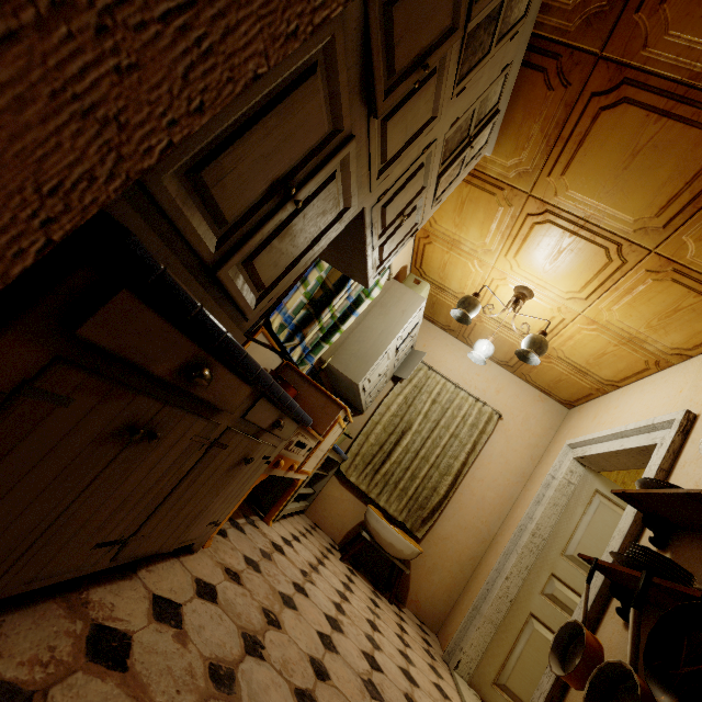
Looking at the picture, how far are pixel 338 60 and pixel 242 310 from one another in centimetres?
70

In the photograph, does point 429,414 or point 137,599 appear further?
point 429,414

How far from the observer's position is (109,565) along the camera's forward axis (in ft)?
3.46

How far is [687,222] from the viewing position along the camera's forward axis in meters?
1.96

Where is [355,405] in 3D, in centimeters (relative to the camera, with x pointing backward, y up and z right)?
(-434, -67, 6)

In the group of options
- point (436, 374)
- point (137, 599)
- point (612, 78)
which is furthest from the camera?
point (436, 374)

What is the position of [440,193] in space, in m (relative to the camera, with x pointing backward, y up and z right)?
(-2.01, 0.90, 0.51)

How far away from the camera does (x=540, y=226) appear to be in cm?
258

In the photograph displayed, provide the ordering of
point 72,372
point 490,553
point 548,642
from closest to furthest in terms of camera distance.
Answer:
1. point 72,372
2. point 548,642
3. point 490,553

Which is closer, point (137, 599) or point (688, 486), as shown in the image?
point (137, 599)

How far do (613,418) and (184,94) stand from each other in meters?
3.81

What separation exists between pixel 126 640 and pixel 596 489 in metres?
3.66

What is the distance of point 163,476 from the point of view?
1.01m

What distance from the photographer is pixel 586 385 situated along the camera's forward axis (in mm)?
3715

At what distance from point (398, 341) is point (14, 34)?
3348 millimetres

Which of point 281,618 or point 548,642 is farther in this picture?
point 548,642

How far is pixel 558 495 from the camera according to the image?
3234 mm

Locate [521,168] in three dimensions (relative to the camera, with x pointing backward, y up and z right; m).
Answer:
(-2.33, 1.21, 1.13)

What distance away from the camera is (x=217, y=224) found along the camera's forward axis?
33.5 inches

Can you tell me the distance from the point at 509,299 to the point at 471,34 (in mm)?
2504

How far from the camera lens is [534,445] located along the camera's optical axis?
165 inches

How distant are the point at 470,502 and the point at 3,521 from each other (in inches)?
164

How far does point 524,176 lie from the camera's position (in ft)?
7.72
